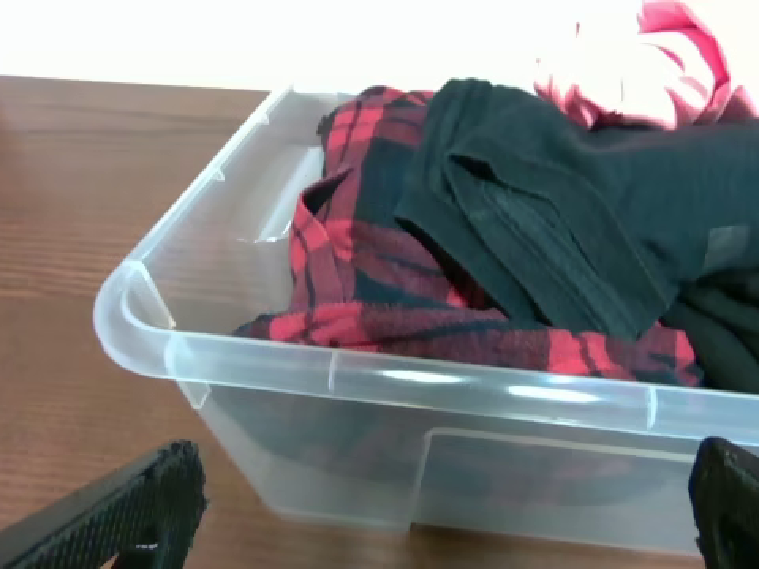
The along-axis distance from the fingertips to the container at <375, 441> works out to 6.0 cm.
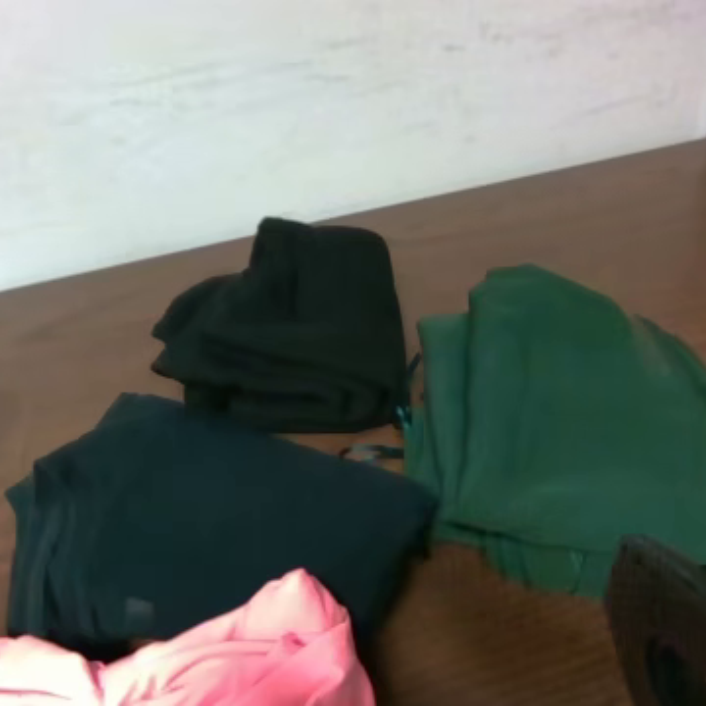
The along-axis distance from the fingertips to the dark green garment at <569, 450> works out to 15.1 cm.
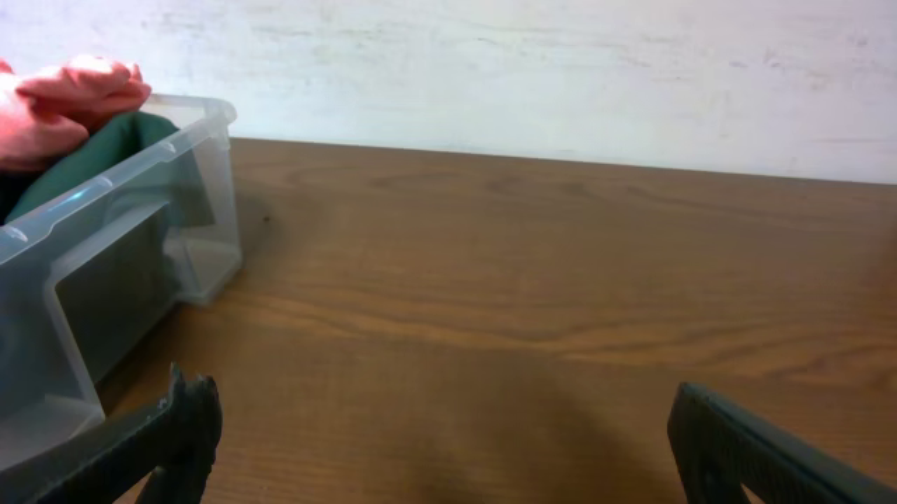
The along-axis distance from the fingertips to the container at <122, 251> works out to 17.7 cm.
